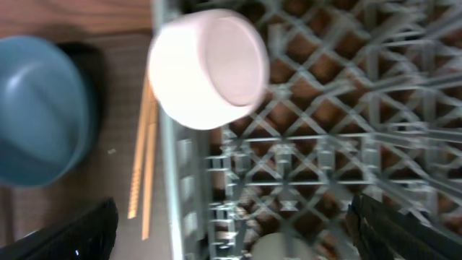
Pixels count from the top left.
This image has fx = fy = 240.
From the end effector fingertips to the small white cup at pixel (209, 67) it is five inches.
